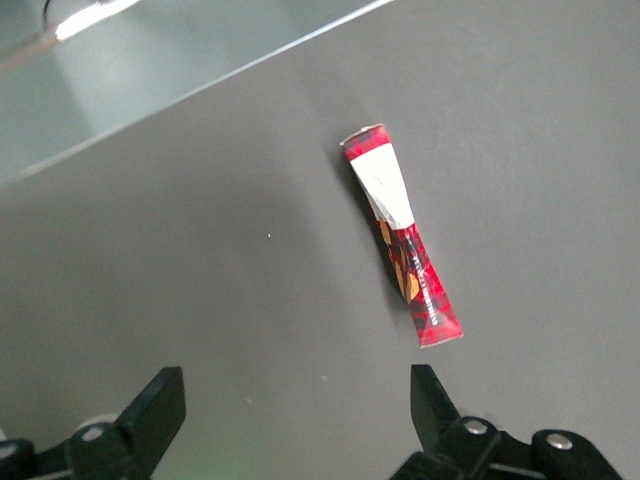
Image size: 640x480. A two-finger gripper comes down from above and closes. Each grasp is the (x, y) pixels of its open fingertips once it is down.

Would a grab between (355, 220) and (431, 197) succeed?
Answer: Yes

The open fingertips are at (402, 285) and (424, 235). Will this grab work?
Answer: No

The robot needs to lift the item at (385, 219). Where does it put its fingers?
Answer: [[380, 246], [428, 228]]

